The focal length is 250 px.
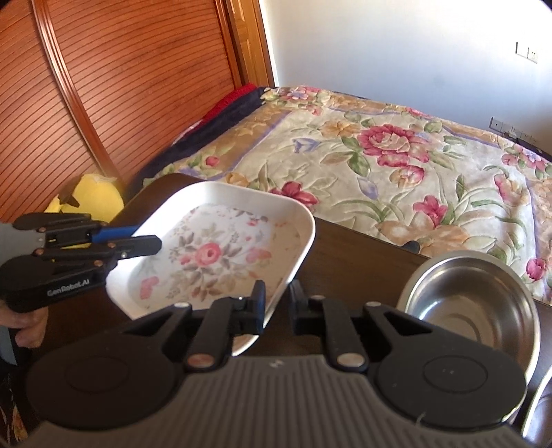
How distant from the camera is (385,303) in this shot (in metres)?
0.183

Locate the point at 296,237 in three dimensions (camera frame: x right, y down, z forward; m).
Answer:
(0.013, 0.008, 0.178)

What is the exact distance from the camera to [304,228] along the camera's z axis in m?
0.176

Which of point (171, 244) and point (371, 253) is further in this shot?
point (371, 253)

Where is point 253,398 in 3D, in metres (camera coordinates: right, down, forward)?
(-0.005, 0.036, 0.044)

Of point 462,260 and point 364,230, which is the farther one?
point 364,230

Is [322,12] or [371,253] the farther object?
[322,12]

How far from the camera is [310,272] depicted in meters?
0.214

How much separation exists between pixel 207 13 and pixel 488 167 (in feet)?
3.765

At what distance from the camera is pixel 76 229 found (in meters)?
0.159

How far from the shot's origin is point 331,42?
1.390 meters

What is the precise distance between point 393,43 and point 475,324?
5.556 feet

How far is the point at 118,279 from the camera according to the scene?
164 mm

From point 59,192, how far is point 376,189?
2.818 feet

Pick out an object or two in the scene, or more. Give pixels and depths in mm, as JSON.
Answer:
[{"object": "yellow plush toy", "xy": [96, 196], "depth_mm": 517}, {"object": "plate", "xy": [214, 255], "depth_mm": 181}, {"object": "table", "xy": [352, 255], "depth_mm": 218}, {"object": "steel bowl", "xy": [472, 292], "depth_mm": 154}]

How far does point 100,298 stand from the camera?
0.229m

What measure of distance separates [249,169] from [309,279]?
57.2 cm

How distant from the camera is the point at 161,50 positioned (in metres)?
0.634
